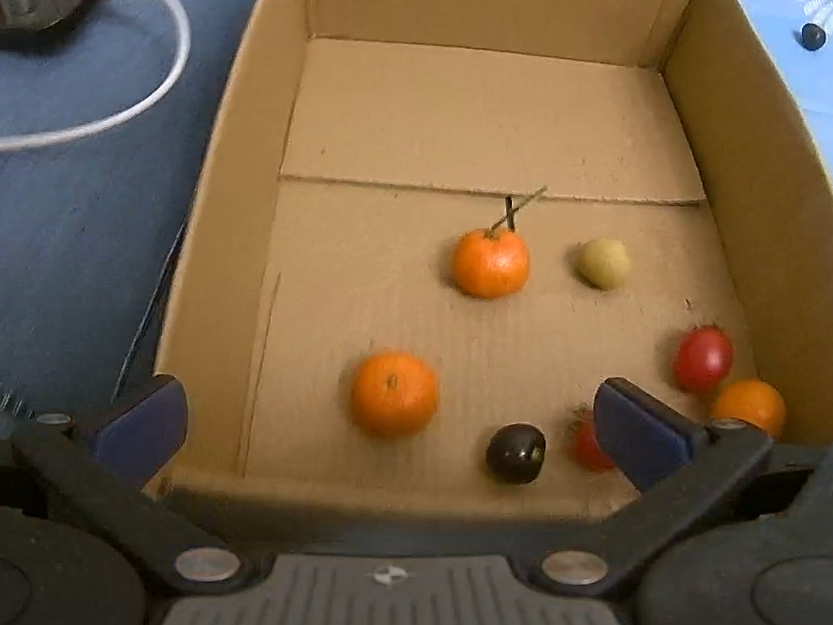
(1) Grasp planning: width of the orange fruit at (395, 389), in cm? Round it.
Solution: 4 centimeters
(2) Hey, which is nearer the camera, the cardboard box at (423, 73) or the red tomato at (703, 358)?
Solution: the red tomato
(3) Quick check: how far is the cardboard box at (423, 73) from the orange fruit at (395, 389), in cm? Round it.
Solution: 24 centimeters
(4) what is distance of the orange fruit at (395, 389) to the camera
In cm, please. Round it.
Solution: 26 centimeters
